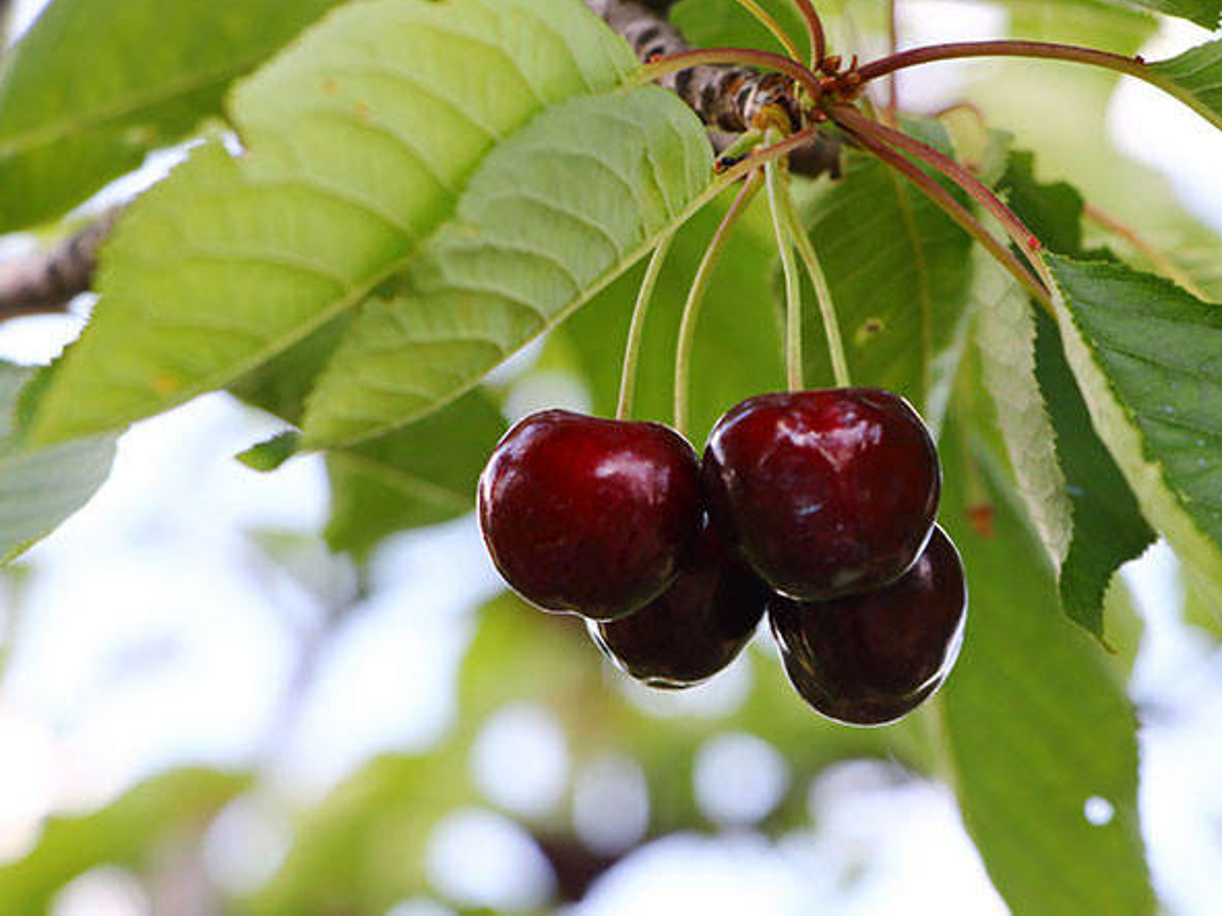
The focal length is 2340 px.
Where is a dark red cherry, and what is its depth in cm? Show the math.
Pixel: (823, 489)
Endpoints: (701, 468), (935, 505)
Size in pixels = sqrt((935 - 701)^2 + (505 - 468)^2) = 237 px
Physical size ≈ 2.4 cm
Distance from the camera = focal length * physical size / size in pixels = 2340 * 2.4 / 237 = 23.7 cm
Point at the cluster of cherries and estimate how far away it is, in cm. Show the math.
Pixel: (743, 542)
Endpoints: (482, 497), (962, 584)
Size in pixels = sqrt((962 - 482)^2 + (584 - 497)^2) = 488 px
Physical size ≈ 4.9 cm
Distance from the camera = focal length * physical size / size in pixels = 2340 * 4.9 / 488 = 23.5 cm
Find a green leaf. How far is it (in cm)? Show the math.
Pixel: (1055, 416)
Endpoints: (1014, 156), (1101, 635)
Size in pixels = sqrt((1101 - 1014)^2 + (635 - 156)^2) = 487 px
Physical size ≈ 5.5 cm
Distance from the camera = focal length * physical size / size in pixels = 2340 * 5.5 / 487 = 26.4 cm
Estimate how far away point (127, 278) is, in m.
0.187
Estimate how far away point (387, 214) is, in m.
0.199
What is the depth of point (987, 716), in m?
0.347
